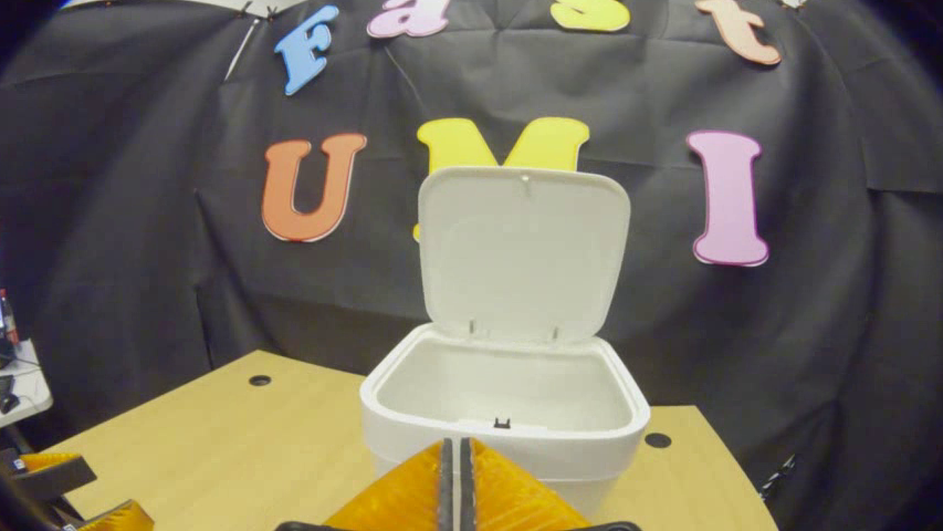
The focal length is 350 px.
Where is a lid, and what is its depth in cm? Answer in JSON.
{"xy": [520, 225], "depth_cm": 33.8}
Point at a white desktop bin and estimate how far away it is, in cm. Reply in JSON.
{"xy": [510, 361], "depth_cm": 36.7}
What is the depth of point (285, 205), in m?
0.783
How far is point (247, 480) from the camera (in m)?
0.390
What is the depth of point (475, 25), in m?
0.632
